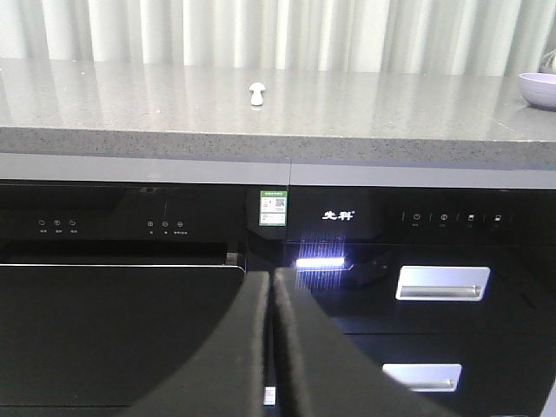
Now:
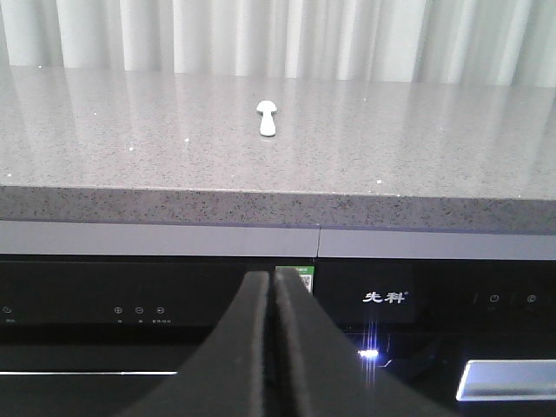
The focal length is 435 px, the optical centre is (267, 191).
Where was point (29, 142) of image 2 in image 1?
[85, 108]
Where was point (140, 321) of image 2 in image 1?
[165, 233]
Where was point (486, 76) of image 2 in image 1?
[443, 68]
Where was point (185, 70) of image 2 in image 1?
[193, 64]
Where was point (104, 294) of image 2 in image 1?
[141, 211]
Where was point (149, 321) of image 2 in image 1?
[172, 232]
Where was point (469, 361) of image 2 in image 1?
[403, 266]
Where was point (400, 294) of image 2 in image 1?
[348, 213]
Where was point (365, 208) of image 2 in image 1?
[319, 146]
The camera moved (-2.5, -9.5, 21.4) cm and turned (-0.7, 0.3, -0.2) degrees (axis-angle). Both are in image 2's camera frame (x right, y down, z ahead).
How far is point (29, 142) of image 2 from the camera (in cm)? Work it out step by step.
In image 1: (85, 108)
Lens distortion: small
Corrected for the turn = (85, 108) rotated by (0.7, -0.3, 0.2) degrees = (82, 102)
Shift in x = 82 - 29 = 53 px
Pixels from centre = 82 - 267 = -185 px
Depth = (focal length × move right - pixels from centre × move ahead) / shift = (435 × (-2.5) - (-185) × 21.4) / 53 = (-1087.5 - (-3959)) / 53 = 2871.5 / 53 = 54.2 cm
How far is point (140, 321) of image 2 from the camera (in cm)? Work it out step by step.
In image 1: (165, 233)
Lens distortion: small
Corrected for the turn = (165, 233) rotated by (0.7, -0.3, 0.2) degrees = (163, 227)
Shift in y = 227 - 321 = -94 px
Pixels from centre = 227 - 191 = 36 px
Depth = (focal length × move down - pixels from centre × move ahead) / shift = (435 × (-9.5) - 36 × 21.4) / (-94) = (-4132.5 - 770.4) / (-94) = -4902.9 / (-94) = 52.2 cm
